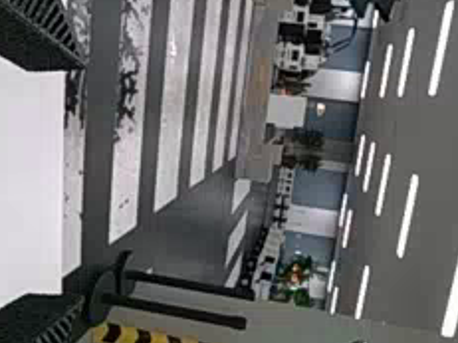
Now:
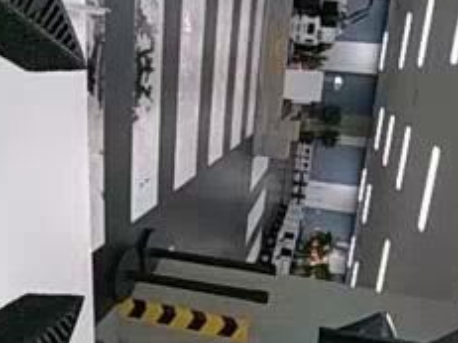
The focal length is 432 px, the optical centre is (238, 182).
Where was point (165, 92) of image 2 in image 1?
[148, 113]
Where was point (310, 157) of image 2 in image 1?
[292, 181]
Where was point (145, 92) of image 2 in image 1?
[128, 113]
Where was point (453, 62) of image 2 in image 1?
[431, 94]
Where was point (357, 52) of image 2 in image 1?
[340, 79]
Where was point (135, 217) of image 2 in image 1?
[113, 238]
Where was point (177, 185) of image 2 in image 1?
[157, 207]
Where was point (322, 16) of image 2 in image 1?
[306, 44]
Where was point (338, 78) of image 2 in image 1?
[320, 104]
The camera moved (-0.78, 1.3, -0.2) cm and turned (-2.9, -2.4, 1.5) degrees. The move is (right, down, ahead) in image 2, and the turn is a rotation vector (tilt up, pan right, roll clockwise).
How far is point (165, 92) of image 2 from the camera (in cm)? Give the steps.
Match in image 1: (148, 113)
Lens distortion: small
With the camera's turn undone = (148, 113) rotated by (2.9, 2.4, -1.5) degrees = (164, 93)
Parallax in x = 164 - 165 = -1 px, too small to triangulate
Depth ≈ 289.0 cm
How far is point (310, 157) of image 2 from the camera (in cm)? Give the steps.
Match in image 1: (292, 181)
Lens distortion: small
With the camera's turn undone = (292, 181) rotated by (2.9, 2.4, -1.5) degrees = (310, 157)
Parallax in x = 310 - 310 = 0 px, too small to triangulate
Depth ≈ 1196.1 cm
